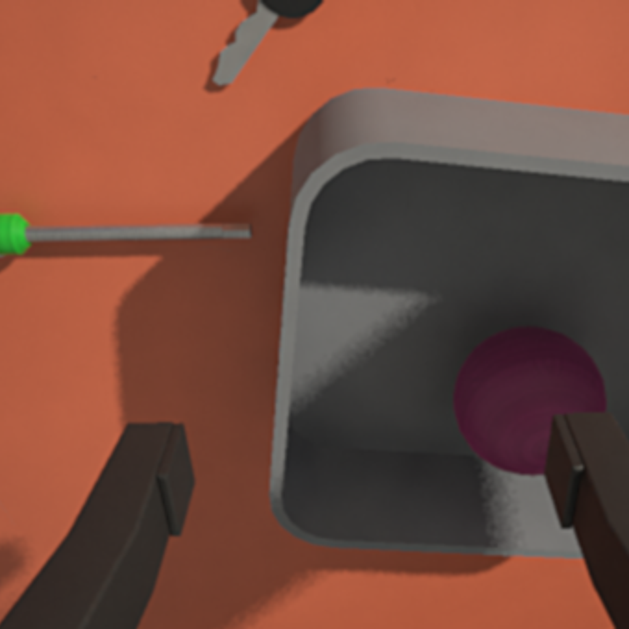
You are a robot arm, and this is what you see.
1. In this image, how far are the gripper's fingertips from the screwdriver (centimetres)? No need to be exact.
17
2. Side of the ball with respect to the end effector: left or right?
right
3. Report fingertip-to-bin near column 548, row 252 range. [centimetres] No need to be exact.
17
